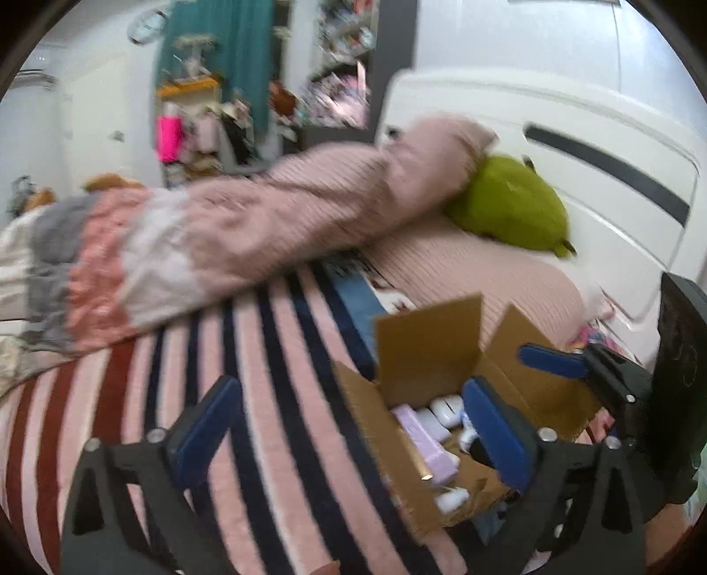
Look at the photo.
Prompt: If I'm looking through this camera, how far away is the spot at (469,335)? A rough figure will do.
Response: Maybe 28 centimetres.

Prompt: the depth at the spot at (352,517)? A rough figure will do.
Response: 22 centimetres, roughly.

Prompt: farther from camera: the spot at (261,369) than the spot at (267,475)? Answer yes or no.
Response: yes

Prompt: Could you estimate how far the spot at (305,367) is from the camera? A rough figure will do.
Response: Close to 39 centimetres.

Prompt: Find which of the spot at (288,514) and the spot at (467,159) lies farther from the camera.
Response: The spot at (467,159) is farther.

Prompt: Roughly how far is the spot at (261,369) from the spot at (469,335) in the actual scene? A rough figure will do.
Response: Somewhere around 29 centimetres.

